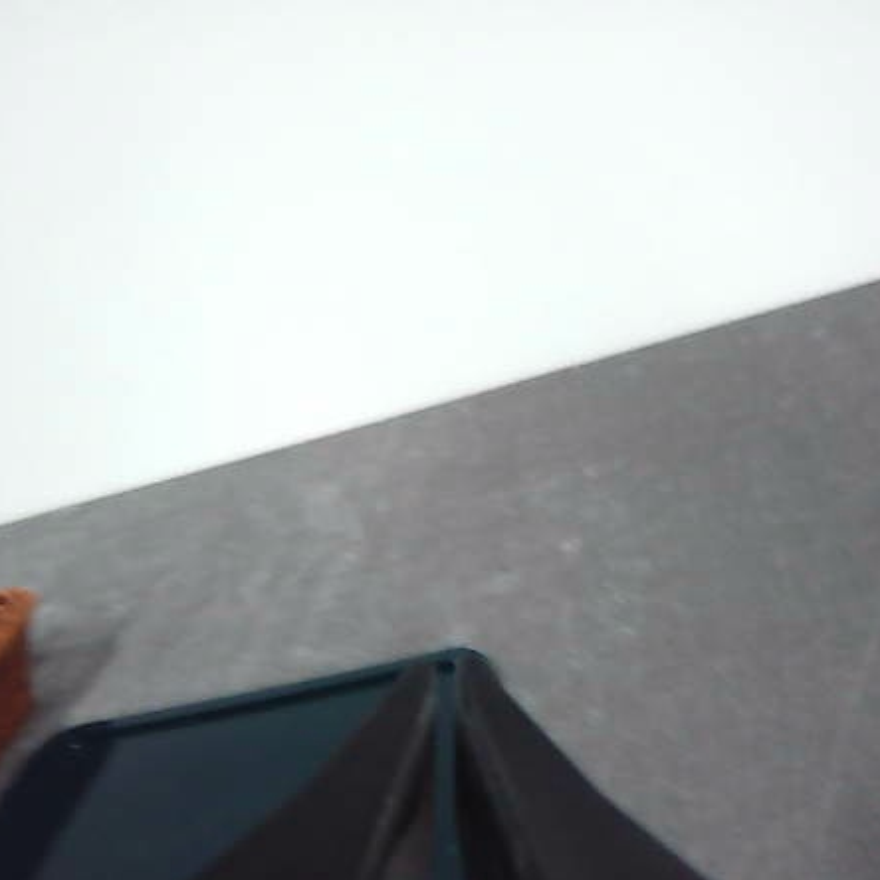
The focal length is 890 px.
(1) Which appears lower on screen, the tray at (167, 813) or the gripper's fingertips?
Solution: the tray at (167, 813)
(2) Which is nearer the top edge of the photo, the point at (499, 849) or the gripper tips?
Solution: the gripper tips
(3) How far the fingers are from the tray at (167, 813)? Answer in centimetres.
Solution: about 35.0 centimetres
